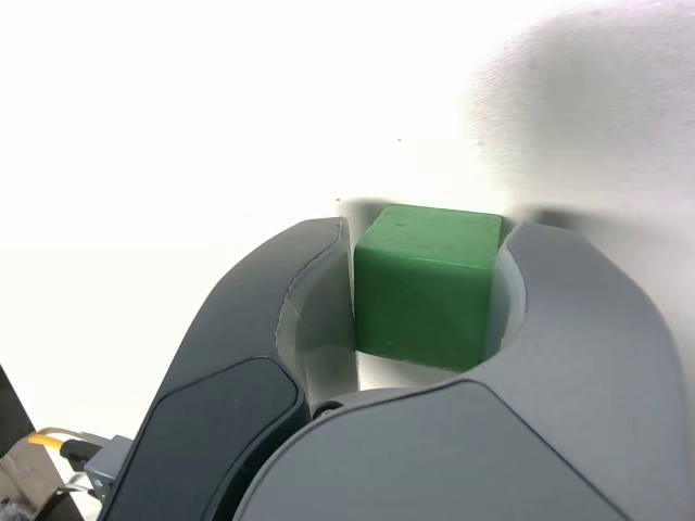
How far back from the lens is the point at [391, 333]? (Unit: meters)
About 0.126 meters.
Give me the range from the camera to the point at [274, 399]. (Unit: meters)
About 0.068 meters.
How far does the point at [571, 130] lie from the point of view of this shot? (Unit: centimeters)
About 12.6 centimeters.
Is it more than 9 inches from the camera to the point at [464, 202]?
No.
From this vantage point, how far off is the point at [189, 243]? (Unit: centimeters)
About 20.4 centimeters.
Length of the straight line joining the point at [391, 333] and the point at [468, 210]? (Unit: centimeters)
About 5.4 centimeters.
